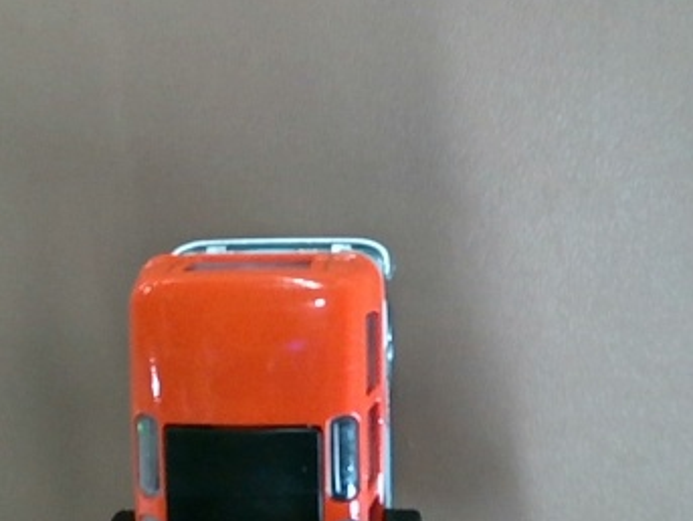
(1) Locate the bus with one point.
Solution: column 259, row 469
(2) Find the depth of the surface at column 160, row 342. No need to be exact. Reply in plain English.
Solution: 13 cm.
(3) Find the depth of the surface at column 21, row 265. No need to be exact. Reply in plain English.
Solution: That's 19 cm.
